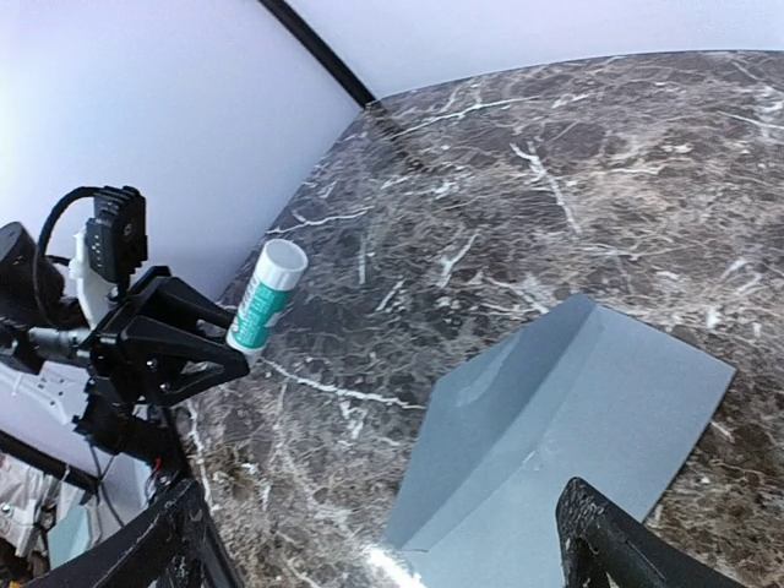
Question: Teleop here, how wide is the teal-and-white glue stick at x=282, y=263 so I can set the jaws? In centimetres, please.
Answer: 2.1 centimetres

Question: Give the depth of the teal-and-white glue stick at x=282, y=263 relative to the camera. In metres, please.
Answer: 0.203 metres

